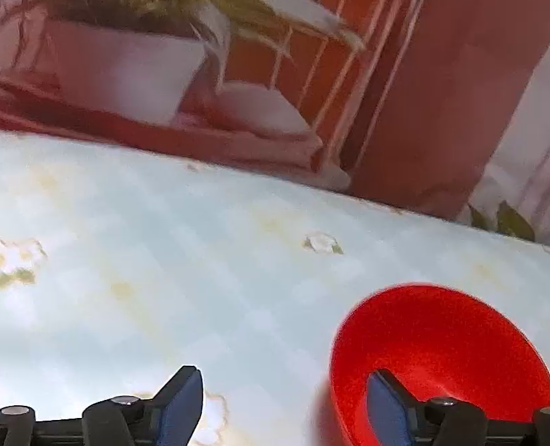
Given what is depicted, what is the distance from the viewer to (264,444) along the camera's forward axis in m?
0.202

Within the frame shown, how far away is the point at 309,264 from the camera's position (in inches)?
11.37

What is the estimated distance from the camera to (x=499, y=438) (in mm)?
82

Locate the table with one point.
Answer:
(91,262)

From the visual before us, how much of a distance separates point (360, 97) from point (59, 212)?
0.236 meters

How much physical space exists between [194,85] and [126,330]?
22.1 cm

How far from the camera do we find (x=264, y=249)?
0.954 ft

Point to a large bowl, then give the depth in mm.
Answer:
(453, 349), 229 mm

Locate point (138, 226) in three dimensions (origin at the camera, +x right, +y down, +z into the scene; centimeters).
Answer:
(-8.0, 0.1, 28.4)

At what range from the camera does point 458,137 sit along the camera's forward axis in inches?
15.11

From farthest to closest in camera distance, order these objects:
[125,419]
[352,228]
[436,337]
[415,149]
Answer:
[415,149] → [352,228] → [436,337] → [125,419]

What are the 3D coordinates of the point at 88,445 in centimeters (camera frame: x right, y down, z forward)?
(-3.3, 3.9, 7.6)

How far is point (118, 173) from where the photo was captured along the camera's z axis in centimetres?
31.8

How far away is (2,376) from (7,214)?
4.35 inches

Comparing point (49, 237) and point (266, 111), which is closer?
point (49, 237)

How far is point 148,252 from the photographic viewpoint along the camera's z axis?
27.1cm

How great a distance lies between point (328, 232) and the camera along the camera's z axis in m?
0.314

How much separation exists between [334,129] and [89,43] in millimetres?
211

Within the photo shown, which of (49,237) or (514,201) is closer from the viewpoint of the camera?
(49,237)

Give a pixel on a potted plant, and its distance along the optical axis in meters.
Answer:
[132,9], 0.341 meters
